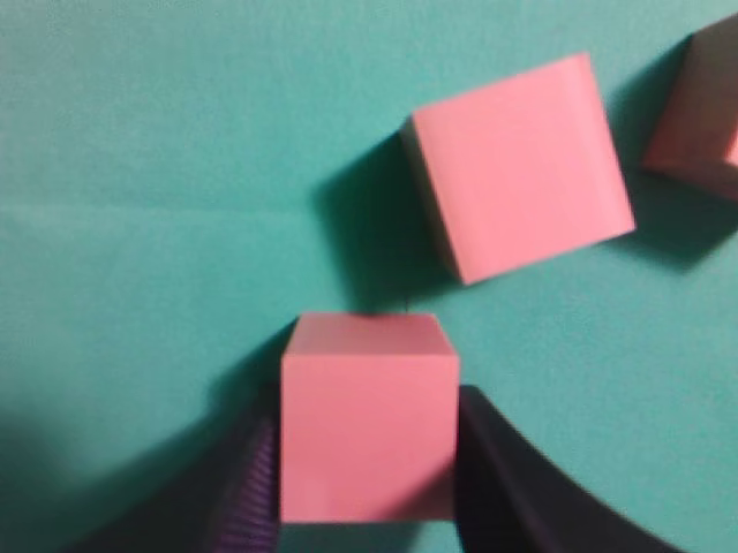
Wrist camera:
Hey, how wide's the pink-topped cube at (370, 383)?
0.030m

